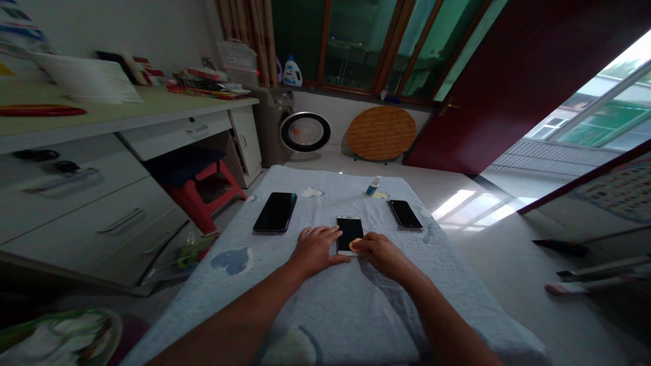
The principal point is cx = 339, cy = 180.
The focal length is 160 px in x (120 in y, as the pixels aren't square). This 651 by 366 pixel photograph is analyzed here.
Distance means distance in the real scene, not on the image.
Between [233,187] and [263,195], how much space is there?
2.126 feet

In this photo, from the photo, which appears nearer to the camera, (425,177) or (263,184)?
(263,184)

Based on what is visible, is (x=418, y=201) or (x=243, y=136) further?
(x=243, y=136)

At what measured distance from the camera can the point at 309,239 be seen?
342mm

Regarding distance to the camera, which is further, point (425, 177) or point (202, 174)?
point (425, 177)

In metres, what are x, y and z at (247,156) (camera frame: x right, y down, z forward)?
(-0.626, -0.219, 1.076)

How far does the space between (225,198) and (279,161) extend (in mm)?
769

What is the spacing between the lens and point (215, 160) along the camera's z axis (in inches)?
31.98

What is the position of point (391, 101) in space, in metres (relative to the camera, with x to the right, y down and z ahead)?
(0.601, -1.194, 1.793)

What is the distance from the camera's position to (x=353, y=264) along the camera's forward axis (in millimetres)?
346

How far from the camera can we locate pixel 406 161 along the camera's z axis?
2171 millimetres

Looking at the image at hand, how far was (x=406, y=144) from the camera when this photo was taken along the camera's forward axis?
196.7cm

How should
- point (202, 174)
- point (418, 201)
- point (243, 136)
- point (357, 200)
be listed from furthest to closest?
point (243, 136) > point (202, 174) > point (418, 201) > point (357, 200)

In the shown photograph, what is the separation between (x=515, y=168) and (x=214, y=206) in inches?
197.04

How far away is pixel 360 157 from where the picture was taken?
2095 millimetres

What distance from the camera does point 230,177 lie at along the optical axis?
971 mm

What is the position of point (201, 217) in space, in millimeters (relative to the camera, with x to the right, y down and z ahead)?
(-726, 258, 834)

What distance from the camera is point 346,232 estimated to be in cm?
46.2

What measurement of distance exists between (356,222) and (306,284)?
8.60 inches

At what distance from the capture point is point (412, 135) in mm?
1916

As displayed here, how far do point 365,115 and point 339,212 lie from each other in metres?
1.74

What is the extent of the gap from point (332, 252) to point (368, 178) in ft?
1.47

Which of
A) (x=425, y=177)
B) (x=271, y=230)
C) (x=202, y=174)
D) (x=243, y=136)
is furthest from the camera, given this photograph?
(x=425, y=177)
